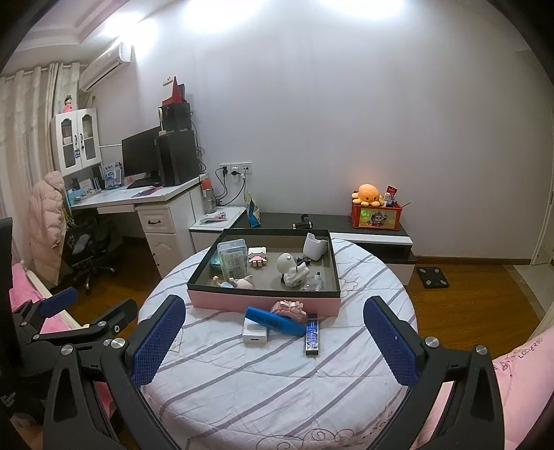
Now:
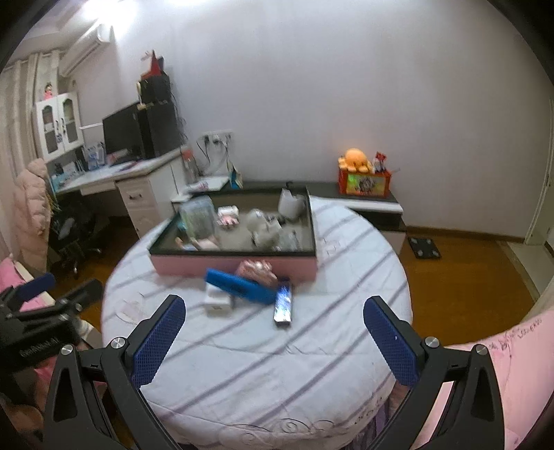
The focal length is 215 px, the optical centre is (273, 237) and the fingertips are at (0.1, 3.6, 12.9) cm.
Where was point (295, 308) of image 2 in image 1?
[322, 340]
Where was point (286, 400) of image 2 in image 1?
[316, 414]
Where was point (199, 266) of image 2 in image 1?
[235, 301]
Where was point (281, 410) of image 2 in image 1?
[312, 422]
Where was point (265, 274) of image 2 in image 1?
[297, 311]
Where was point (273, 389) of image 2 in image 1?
[306, 405]
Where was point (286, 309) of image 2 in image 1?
[314, 341]
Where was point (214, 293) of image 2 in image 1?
[252, 327]
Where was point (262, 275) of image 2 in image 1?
[294, 312]
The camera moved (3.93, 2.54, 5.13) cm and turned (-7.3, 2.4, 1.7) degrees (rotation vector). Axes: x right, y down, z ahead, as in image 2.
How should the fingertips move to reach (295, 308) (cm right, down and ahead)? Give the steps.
Match in image 1: (322, 340)
Lens distortion: too large to triangulate
Depth ≈ 28.3 cm
Right of the camera ≈ 3.1 cm
Down from the camera ≈ 9.8 cm
Offset = (right, down, depth) − fingertips = (3.1, 9.8, 28.3) − (0.1, 3.6, 12.9) = (3.0, 6.2, 15.4) cm
Would the fingertips close on that exact spot? no
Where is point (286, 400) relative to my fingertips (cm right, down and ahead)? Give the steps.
Match in image 1: (316, 414)
Lens distortion: too large to triangulate
Depth ≈ 17.8 cm
Right of the camera ≈ 1.4 cm
Down from the camera ≈ 17.3 cm
Offset = (right, down, depth) − fingertips = (1.4, 17.3, 17.8) − (0.1, 3.6, 12.9) = (1.3, 13.7, 4.9) cm
Would the fingertips close on that exact spot? no
